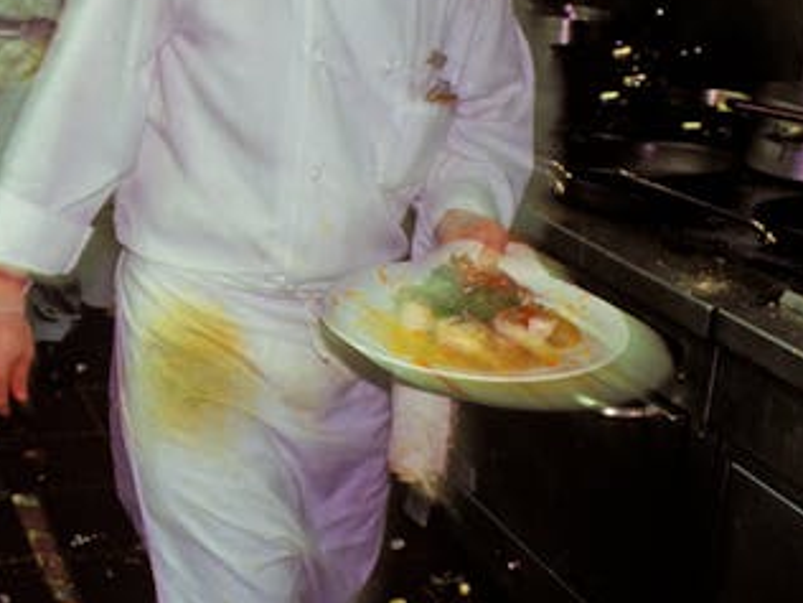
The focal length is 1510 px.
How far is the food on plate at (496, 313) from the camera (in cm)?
239.3
